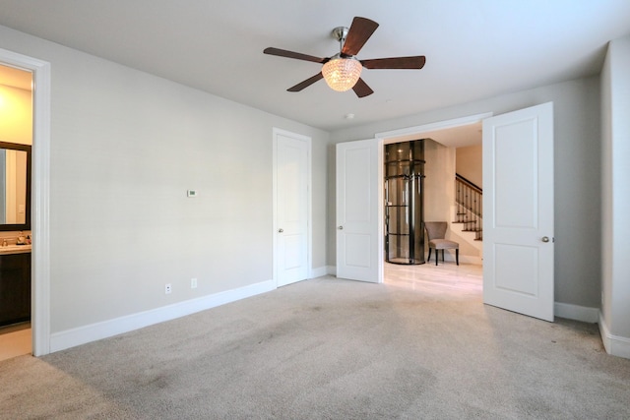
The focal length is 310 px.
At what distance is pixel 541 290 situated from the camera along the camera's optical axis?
11.0 ft

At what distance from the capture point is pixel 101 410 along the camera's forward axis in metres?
1.85

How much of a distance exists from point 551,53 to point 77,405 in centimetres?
455

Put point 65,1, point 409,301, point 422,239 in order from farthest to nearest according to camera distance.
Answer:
point 422,239, point 409,301, point 65,1

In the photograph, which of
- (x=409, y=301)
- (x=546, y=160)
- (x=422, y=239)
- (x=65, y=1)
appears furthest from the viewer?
(x=422, y=239)

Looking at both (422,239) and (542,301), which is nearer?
(542,301)

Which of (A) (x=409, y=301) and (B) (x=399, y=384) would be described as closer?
(B) (x=399, y=384)

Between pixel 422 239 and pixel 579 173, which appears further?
pixel 422 239

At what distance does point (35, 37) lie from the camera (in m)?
2.55

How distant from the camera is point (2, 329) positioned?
3.22 metres

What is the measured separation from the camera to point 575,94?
3398 mm

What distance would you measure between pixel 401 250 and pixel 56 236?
19.9 ft

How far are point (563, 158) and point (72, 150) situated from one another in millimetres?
4941

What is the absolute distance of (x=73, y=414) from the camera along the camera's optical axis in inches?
71.6

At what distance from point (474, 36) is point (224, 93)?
2.71m

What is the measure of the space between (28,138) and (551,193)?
5.94m

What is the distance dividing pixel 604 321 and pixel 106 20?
191 inches

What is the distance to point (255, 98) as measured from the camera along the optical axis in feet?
13.0

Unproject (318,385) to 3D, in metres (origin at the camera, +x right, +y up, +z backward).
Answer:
(0.02, -1.19, -2.11)

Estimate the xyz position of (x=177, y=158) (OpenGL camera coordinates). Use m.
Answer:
(-1.53, 0.57, -3.49)

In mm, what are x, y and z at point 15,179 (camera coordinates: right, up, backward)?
(-3443, 351, -3586)

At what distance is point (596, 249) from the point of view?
3.29 m

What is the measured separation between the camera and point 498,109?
12.8 ft
